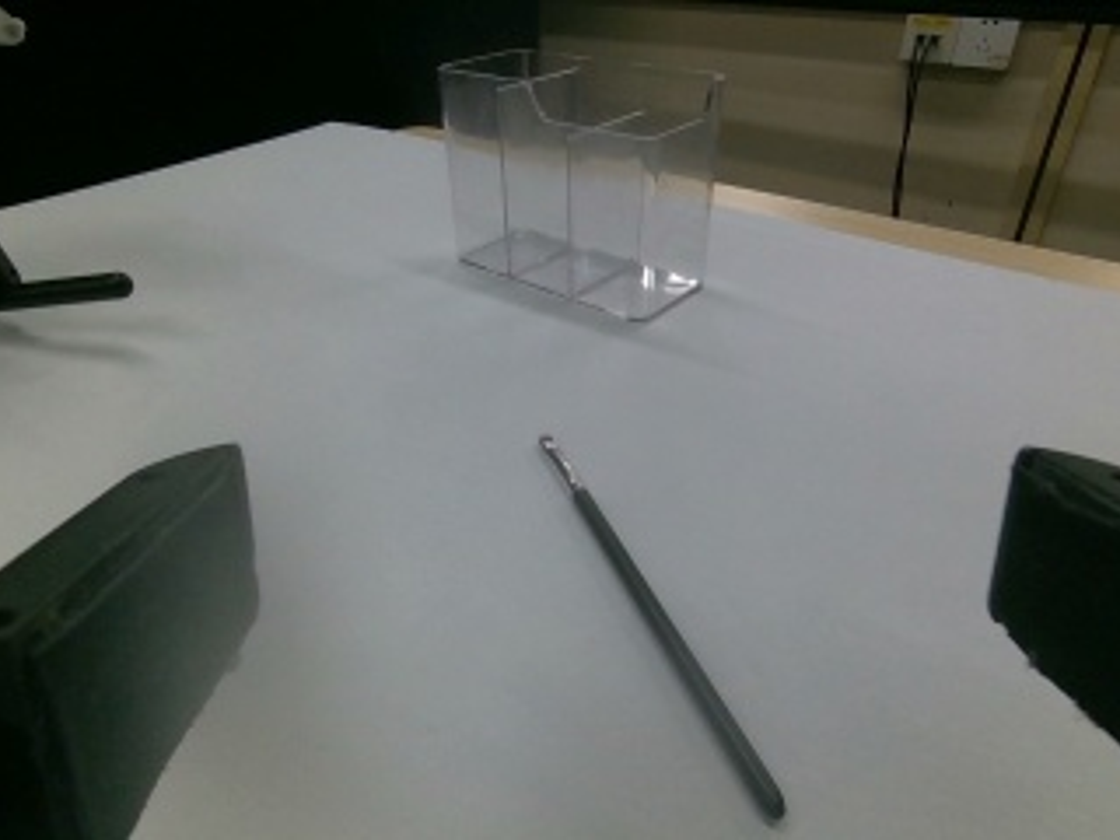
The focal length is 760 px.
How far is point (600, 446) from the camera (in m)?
0.277
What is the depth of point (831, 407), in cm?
29.2
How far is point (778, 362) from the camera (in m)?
0.321
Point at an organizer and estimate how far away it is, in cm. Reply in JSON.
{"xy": [582, 134], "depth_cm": 32.2}
